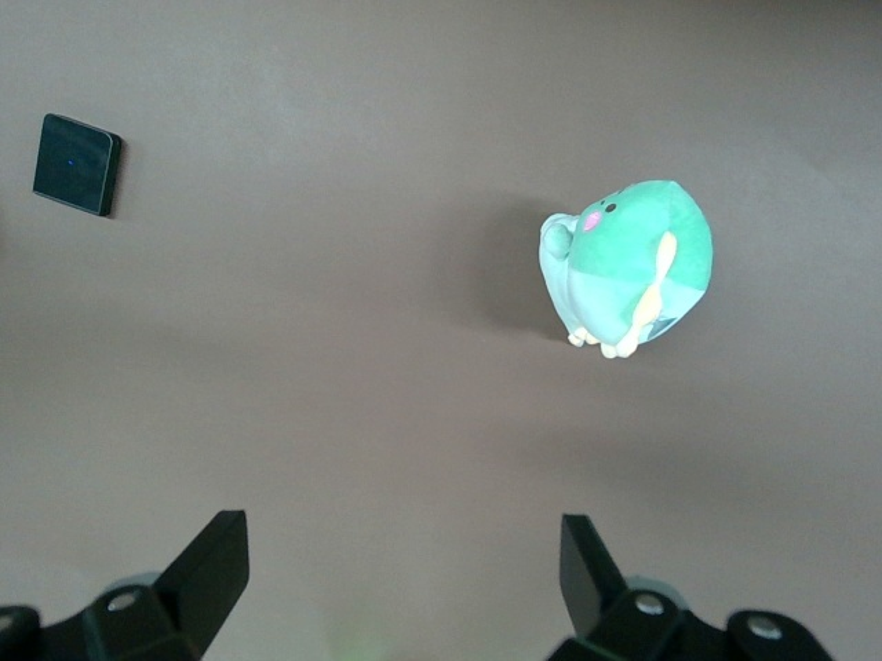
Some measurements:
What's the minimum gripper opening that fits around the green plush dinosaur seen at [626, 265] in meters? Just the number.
0.109

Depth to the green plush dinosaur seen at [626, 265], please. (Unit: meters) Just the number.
0.379

